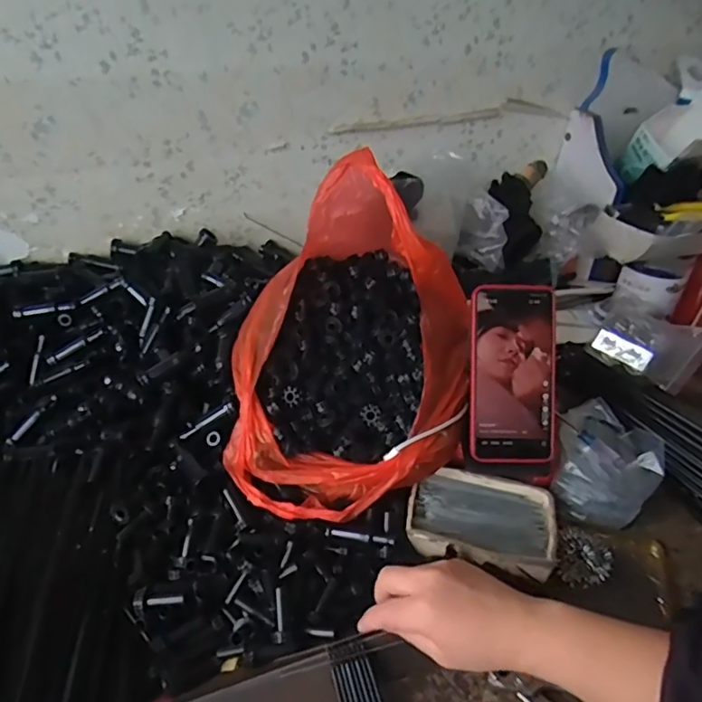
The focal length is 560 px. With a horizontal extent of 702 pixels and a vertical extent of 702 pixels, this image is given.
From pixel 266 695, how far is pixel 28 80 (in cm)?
61.4

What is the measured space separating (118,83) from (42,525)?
0.456 m

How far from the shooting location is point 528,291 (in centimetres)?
52.3

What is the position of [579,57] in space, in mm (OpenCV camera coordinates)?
(325, -417, 796)

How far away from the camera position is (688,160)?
804 millimetres

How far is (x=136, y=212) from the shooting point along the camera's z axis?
69.4 centimetres

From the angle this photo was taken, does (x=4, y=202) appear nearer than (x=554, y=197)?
Yes

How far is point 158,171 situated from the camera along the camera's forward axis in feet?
2.218

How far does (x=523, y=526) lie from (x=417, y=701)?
0.578 ft

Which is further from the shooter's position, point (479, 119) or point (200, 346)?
point (479, 119)

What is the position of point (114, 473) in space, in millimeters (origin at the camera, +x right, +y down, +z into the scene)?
(-213, 110, 504)

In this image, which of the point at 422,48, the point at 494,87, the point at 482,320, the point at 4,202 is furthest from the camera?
the point at 494,87

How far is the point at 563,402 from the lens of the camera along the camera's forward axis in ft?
2.219

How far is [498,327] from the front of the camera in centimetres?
52.2

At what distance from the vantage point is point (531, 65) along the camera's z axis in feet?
2.556

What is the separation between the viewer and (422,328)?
1.737 feet

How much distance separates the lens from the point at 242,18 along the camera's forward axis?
0.614 meters

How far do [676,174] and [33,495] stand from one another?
2.915ft

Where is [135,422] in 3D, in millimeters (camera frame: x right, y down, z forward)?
(-204, 67, 531)

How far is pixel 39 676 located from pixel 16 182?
505 mm

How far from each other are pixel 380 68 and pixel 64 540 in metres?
0.624

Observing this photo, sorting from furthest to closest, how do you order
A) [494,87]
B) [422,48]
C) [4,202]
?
1. [494,87]
2. [422,48]
3. [4,202]

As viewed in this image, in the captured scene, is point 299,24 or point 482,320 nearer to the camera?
point 482,320
